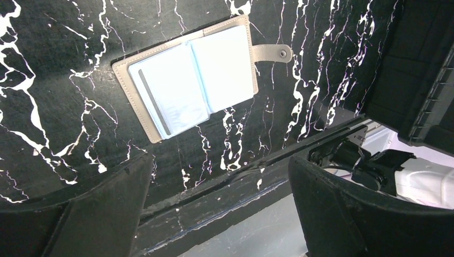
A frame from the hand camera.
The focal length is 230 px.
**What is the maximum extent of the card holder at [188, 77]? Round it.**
17 centimetres.

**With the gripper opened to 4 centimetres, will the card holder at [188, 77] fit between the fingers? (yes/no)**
No.

